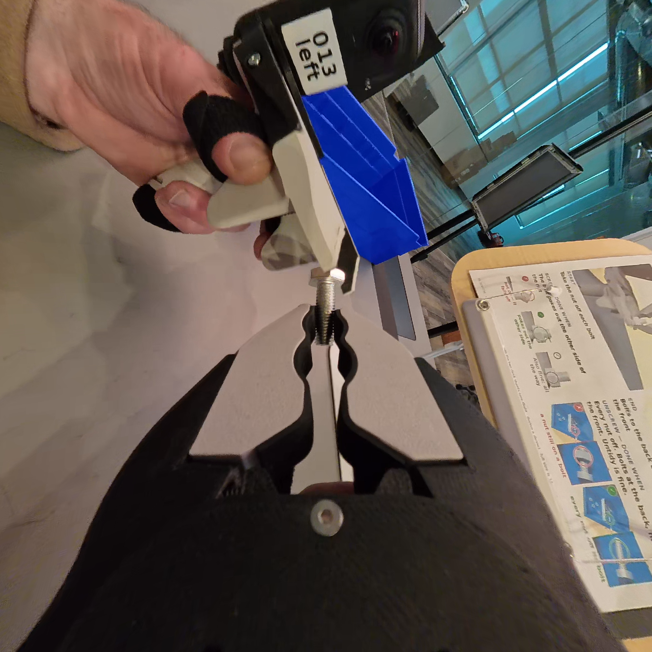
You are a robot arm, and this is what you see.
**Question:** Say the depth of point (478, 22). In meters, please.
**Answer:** 3.916

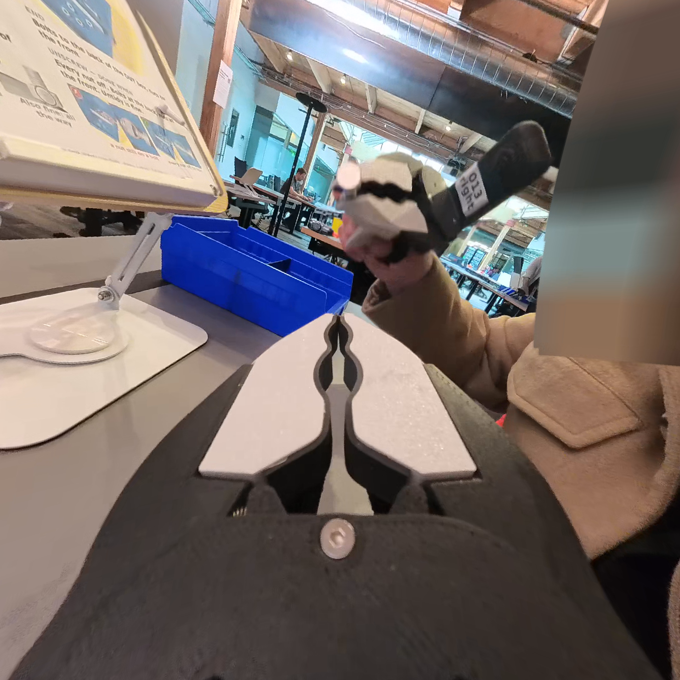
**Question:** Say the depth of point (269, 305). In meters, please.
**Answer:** 0.436

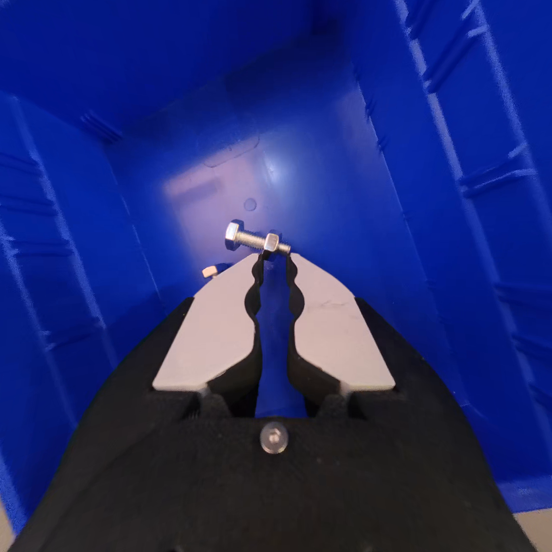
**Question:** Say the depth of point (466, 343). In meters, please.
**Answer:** 0.132

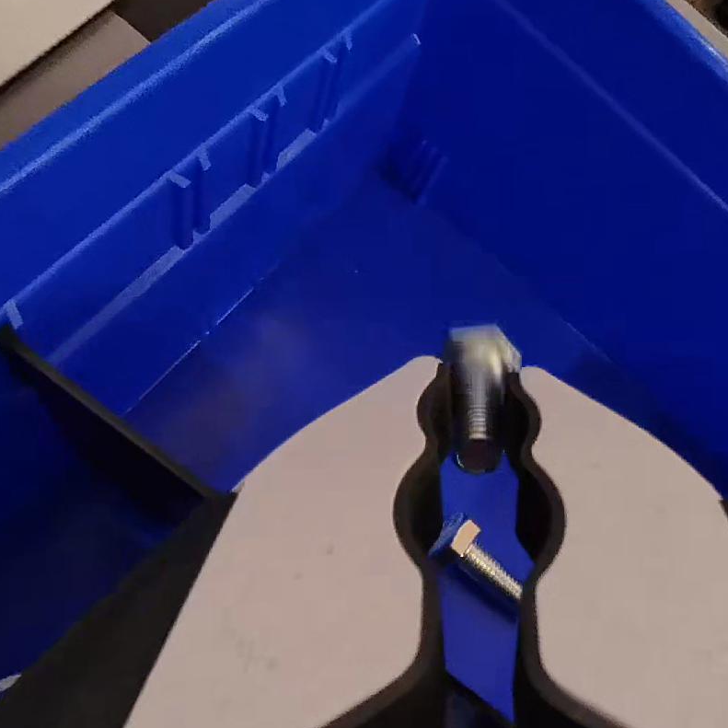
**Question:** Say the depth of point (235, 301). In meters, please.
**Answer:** 0.226

